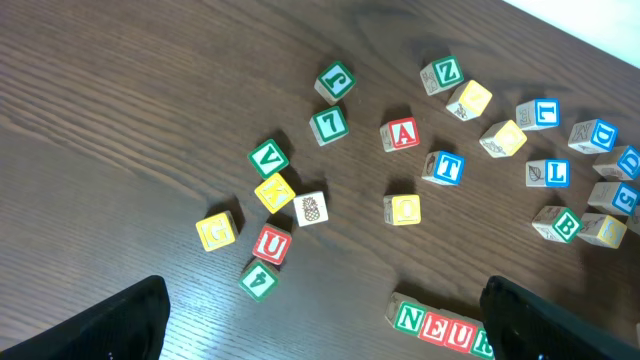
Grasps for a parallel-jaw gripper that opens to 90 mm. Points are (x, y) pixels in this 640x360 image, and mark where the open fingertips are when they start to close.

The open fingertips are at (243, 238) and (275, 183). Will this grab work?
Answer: No

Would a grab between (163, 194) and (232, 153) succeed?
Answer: No

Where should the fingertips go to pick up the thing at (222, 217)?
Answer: [[195, 238], [246, 218]]

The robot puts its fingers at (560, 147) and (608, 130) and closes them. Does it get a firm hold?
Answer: Yes

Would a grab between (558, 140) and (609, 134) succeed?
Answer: Yes

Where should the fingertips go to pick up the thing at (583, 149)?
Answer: [[578, 160], [592, 118]]

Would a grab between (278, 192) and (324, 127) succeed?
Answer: No

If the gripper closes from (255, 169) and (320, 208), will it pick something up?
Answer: No

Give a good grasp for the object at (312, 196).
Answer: [[251, 189], [324, 183]]

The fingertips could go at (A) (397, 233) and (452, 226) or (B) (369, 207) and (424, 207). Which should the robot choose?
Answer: B

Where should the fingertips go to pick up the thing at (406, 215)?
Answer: [[369, 211], [425, 204]]

